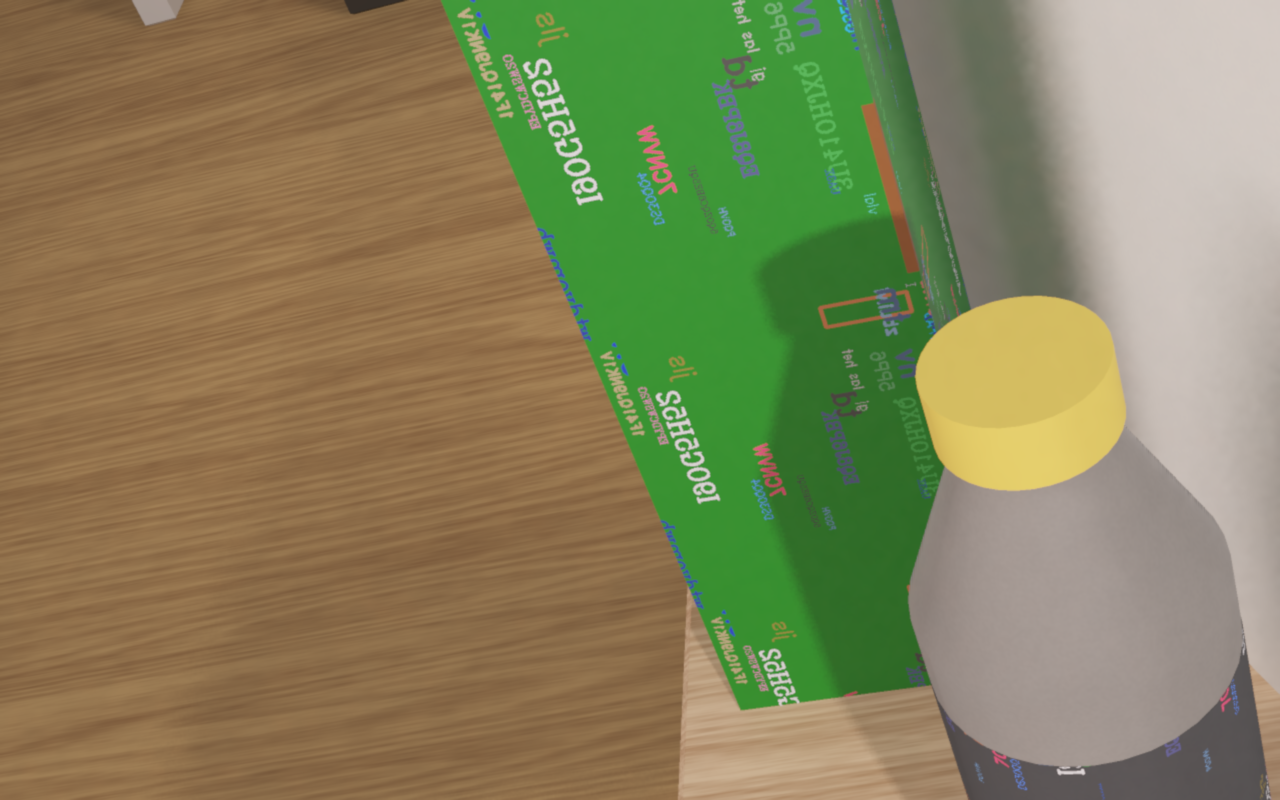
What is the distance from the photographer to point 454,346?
6.110 ft

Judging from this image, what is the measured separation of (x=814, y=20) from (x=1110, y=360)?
93 mm

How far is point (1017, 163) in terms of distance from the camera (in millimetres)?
425

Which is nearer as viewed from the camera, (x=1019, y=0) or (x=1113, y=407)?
(x=1113, y=407)

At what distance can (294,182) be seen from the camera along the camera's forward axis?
7.209ft

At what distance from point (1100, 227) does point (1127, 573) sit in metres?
0.12

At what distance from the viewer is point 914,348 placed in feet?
1.29

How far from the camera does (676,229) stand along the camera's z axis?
1.245ft

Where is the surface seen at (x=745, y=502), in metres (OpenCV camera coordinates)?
(0.023, 0.023, 0.427)

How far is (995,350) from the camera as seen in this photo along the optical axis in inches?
11.72

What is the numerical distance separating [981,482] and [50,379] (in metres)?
1.87

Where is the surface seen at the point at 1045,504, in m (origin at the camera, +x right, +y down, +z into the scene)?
(0.062, 0.016, 0.296)

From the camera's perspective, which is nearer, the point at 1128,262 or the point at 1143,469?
the point at 1143,469

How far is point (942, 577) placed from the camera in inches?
12.36

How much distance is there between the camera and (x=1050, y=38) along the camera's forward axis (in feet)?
1.23

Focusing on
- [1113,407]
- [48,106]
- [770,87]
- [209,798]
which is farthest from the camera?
[48,106]

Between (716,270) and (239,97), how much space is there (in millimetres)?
2107

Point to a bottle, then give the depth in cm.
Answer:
[1072,579], 29.9 cm
